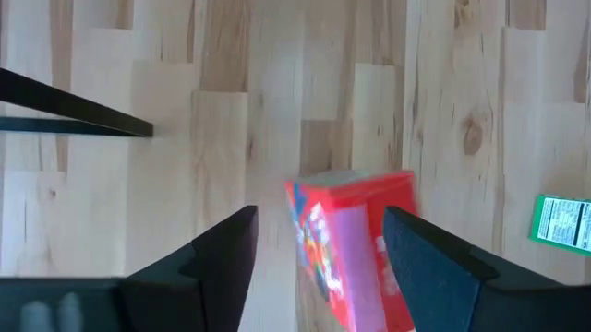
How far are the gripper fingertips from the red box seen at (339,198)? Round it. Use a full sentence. The red box is located 2 cm from the end effector's fingertips.
